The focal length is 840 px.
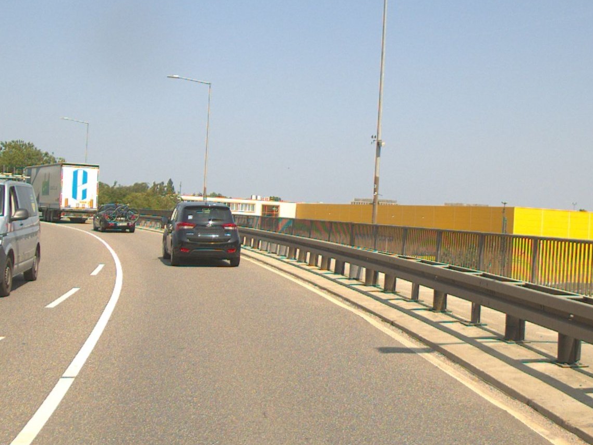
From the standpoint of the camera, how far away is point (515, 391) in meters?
6.99

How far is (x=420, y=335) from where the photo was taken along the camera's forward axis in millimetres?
9831

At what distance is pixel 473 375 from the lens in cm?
760

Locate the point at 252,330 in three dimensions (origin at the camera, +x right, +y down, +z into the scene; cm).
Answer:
(-54, 124, 1019)

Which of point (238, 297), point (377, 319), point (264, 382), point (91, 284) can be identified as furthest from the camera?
point (91, 284)

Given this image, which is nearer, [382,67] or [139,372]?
[139,372]

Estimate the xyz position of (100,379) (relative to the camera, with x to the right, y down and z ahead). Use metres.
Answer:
(-1.65, 1.26, 7.09)

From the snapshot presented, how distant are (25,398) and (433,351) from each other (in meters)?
4.32

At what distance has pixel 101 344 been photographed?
29.5 ft

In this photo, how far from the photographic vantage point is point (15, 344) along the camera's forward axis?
29.4ft

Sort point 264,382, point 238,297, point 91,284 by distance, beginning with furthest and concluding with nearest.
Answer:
1. point 91,284
2. point 238,297
3. point 264,382

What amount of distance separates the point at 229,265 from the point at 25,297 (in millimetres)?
8156

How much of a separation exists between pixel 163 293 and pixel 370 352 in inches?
254

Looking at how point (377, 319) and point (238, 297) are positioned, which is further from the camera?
point (238, 297)

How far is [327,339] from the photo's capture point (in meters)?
9.59

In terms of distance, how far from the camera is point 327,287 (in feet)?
51.9

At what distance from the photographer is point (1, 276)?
45.5 ft

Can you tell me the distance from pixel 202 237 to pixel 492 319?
11.0 metres

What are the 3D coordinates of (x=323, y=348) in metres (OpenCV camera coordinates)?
(0.28, 1.28, 9.07)

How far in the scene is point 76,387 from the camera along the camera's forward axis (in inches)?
266

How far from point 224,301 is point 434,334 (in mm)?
4509

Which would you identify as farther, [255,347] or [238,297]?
[238,297]

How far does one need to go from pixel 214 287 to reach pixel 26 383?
28.5 feet
